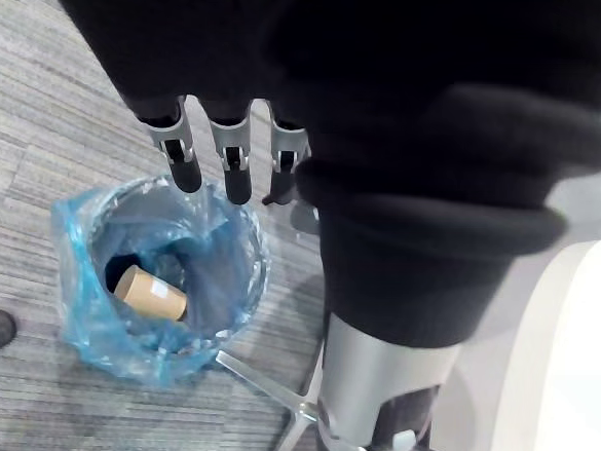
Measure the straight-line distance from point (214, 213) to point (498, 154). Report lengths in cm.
40.9cm

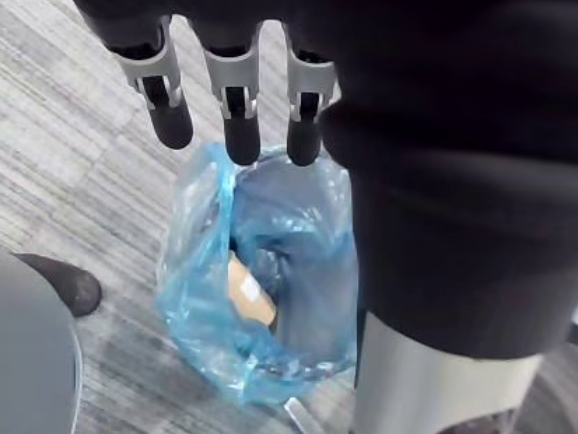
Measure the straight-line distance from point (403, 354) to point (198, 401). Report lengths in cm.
57.4cm

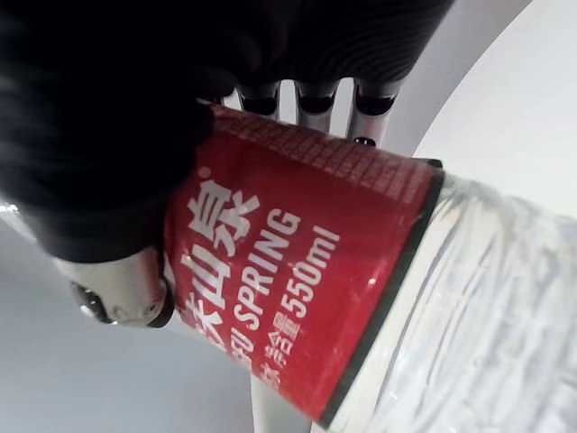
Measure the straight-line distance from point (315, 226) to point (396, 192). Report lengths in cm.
2.0cm

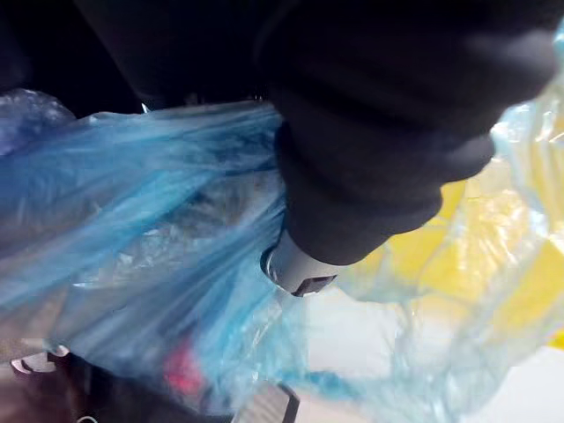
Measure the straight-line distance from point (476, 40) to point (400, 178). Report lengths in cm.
3.8cm

